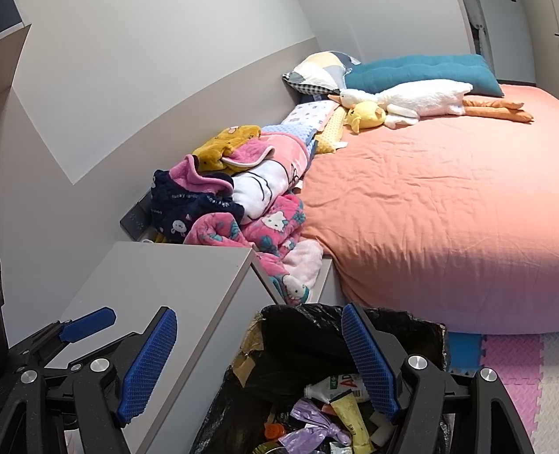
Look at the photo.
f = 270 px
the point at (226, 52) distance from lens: 1109 millimeters
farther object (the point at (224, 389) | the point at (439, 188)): The point at (439, 188)
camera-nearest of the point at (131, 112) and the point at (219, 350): The point at (219, 350)
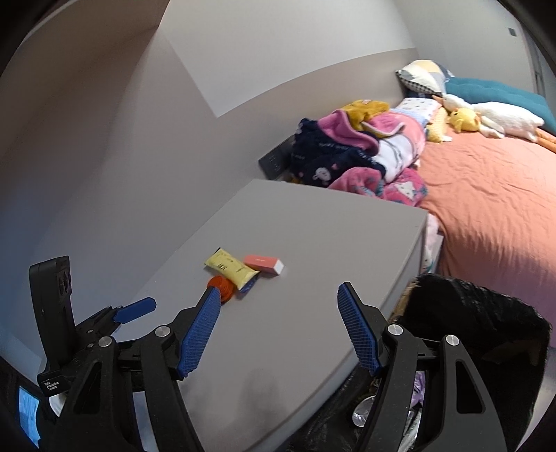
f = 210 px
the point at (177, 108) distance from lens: 429 millimeters
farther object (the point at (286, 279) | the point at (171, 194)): The point at (171, 194)
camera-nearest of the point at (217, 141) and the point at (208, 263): The point at (208, 263)
